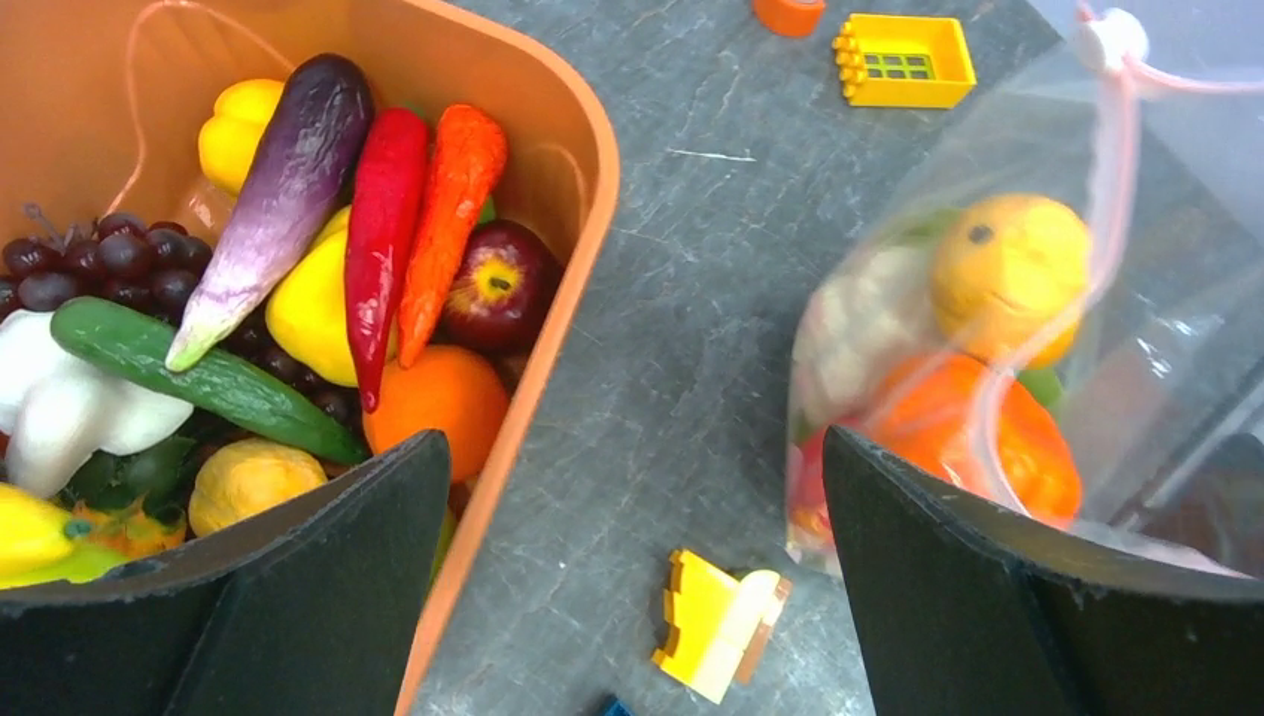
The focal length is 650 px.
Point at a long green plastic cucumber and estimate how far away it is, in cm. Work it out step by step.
Position in the image: (108, 334)
Edge pixels: (201, 408), (225, 350)
Span in pixels = sqrt((225 - 201)^2 + (408 - 350)^2) = 63 px
Actual span: about 2.9 cm
Distance from the camera = focal length * actual span / span in pixels = 650 * 2.9 / 63 = 29.9 cm
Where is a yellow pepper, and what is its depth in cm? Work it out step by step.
Position in the image: (230, 134)
Edge pixels: (212, 179), (254, 79)
Span in pixels = sqrt((254 - 212)^2 + (179 - 79)^2) = 108 px
Actual span: about 6.0 cm
Distance from the camera = focal length * actual span / span in pixels = 650 * 6.0 / 108 = 36.1 cm
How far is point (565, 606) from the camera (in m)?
0.388
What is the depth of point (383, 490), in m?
0.109
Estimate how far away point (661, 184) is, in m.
0.480
